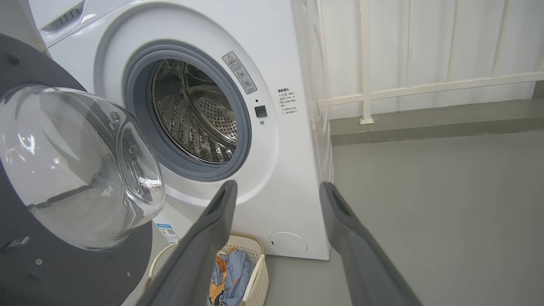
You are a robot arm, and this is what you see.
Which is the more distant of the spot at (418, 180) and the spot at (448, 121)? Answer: the spot at (448, 121)
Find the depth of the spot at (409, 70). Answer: 37.6 inches
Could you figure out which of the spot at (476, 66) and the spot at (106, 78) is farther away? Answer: the spot at (476, 66)
